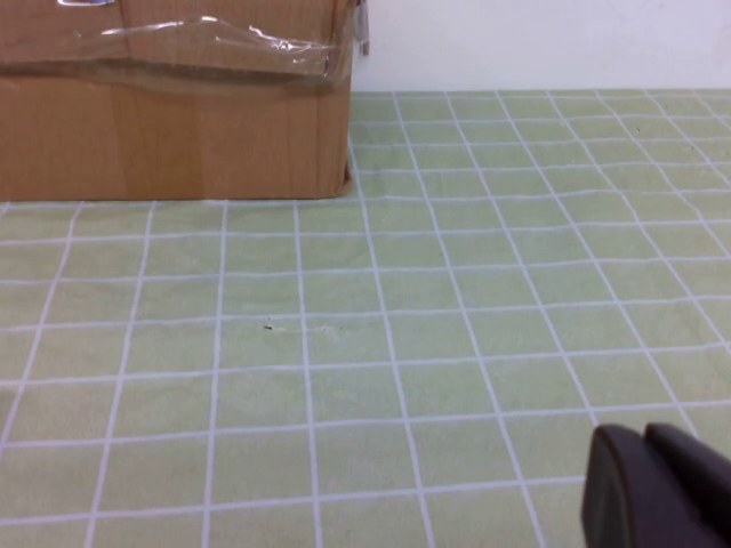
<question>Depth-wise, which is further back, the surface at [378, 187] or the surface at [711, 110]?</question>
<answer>the surface at [711, 110]</answer>
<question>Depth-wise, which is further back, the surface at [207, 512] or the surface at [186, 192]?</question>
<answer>the surface at [186, 192]</answer>
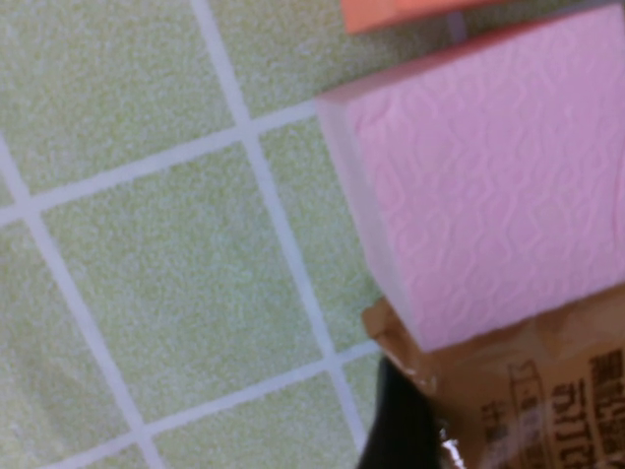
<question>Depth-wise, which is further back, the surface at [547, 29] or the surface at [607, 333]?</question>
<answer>the surface at [607, 333]</answer>
